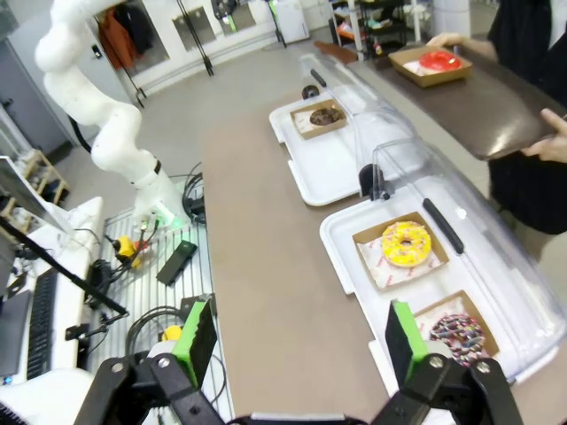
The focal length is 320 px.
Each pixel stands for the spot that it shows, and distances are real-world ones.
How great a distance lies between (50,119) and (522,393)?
4578 millimetres

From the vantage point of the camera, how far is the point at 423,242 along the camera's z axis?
21.80 inches

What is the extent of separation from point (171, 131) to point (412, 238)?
2810 mm

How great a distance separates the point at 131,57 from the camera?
3204 millimetres

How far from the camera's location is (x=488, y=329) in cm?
41.0

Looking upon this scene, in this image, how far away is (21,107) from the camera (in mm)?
2808

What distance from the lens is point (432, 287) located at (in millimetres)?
516

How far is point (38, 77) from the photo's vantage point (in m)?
2.73

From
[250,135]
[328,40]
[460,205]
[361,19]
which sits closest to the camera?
[460,205]

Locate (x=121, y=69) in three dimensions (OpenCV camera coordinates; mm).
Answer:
(-2015, -1865, 3327)

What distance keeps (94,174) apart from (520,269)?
3325 millimetres

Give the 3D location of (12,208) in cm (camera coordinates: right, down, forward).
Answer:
(-229.2, -9.3, 201.4)

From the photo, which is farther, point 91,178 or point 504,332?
point 91,178

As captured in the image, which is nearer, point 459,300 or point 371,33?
point 459,300

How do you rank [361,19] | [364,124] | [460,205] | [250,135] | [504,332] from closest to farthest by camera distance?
[504,332]
[460,205]
[364,124]
[250,135]
[361,19]

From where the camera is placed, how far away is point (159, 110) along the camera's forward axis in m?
3.33

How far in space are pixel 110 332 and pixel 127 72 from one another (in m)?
3.63

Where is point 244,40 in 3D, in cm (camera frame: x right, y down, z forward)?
(-49.0, -224.9, 357.3)

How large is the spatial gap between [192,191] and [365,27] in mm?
2565

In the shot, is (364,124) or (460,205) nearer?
(460,205)

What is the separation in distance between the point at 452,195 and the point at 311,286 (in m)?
0.35

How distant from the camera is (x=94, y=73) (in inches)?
118.64

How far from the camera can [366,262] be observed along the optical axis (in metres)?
0.57
